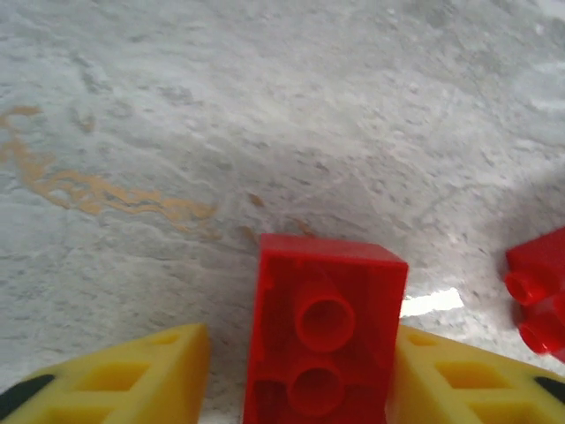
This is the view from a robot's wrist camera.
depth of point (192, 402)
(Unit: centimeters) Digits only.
8.0

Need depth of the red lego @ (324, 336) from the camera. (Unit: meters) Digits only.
0.071

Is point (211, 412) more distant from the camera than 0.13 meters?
No.

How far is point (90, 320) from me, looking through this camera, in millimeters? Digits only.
92

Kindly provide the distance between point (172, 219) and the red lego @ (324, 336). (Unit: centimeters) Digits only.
4.8

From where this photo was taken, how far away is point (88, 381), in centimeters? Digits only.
6.4

